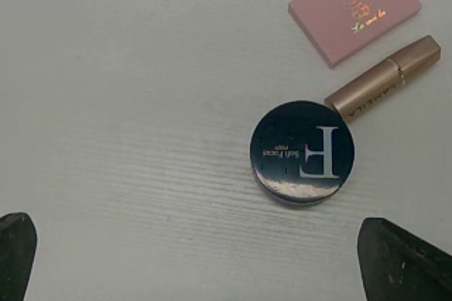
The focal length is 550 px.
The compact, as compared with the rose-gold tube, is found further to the left in the image.
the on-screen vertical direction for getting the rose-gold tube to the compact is down
